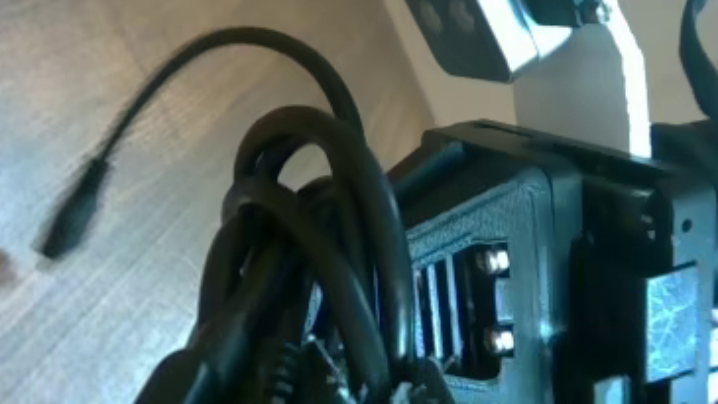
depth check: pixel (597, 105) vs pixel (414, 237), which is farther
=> pixel (597, 105)
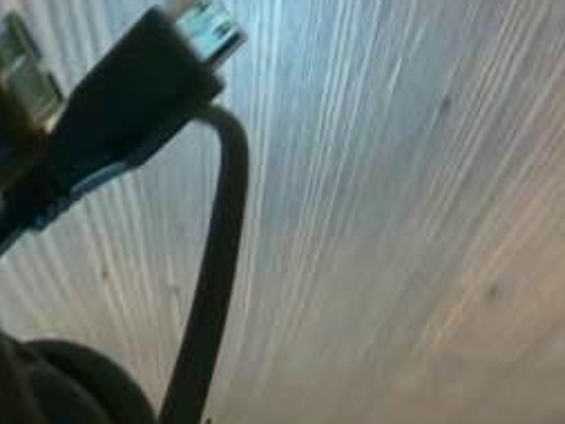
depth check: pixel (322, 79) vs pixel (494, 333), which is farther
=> pixel (494, 333)
